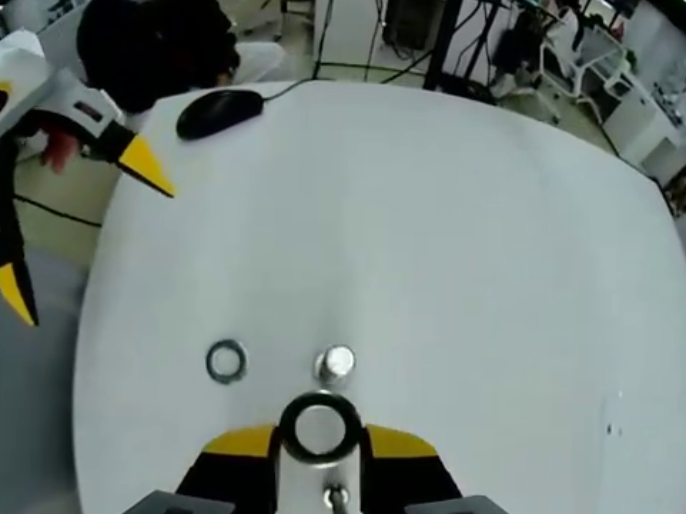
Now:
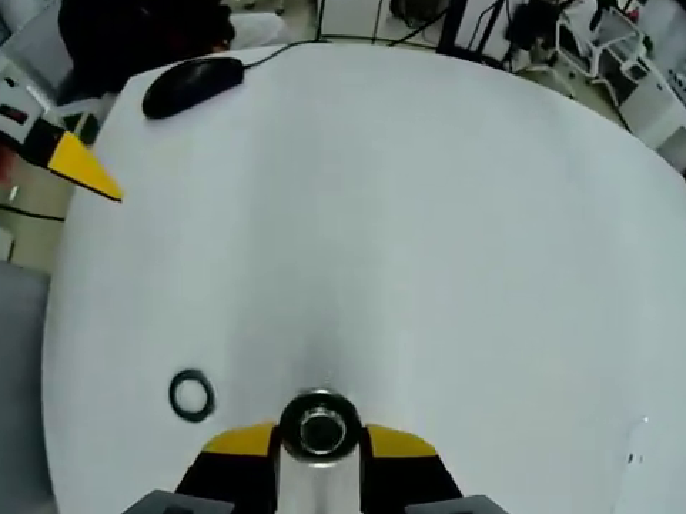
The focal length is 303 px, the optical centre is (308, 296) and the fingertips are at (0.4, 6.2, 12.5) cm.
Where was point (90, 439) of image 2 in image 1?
[122, 409]
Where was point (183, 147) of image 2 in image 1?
[209, 168]
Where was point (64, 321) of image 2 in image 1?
[103, 304]
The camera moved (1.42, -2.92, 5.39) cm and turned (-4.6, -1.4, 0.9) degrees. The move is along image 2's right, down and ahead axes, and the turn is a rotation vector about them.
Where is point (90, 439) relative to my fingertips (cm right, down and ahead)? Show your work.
Same point in image 1: (122, 409)
Lens distortion: too large to triangulate
Estimated depth ~ 17.2 cm
Right of the camera ~ -17.1 cm
Down from the camera ~ 11.2 cm
Offset = (right, down, depth) - fingertips = (-17.1, 11.2, 17.2) - (0.4, 6.2, 12.5) = (-17.5, 5.0, 4.7) cm
Between the fingers? no
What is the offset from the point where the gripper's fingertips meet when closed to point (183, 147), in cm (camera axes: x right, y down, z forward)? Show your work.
Same point in image 1: (209, 168)
Lens distortion: too large to triangulate
Estimated depth ~ 22.5 cm
Right of the camera ~ -10.9 cm
Down from the camera ~ -12.9 cm
Offset = (right, down, depth) - fingertips = (-10.9, -12.9, 22.5) - (0.4, 6.2, 12.5) = (-11.3, -19.1, 10.0) cm
Between the fingers? no
